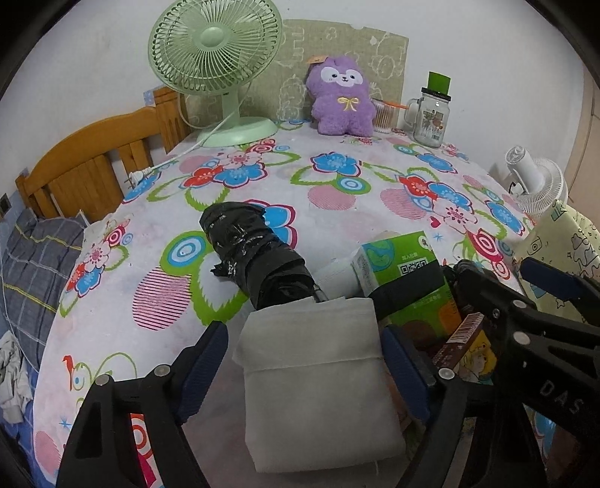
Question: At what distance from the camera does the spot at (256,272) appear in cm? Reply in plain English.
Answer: The spot at (256,272) sits about 14.0 cm away.

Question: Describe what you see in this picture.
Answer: Your gripper is over a table with a colourful floral tablecloth, near a folded white cloth, a black-wrapped bundle and a green box, with a fan, a purple plush toy and a glass jar further back.

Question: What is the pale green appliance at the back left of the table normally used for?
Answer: Blowing air to cool people

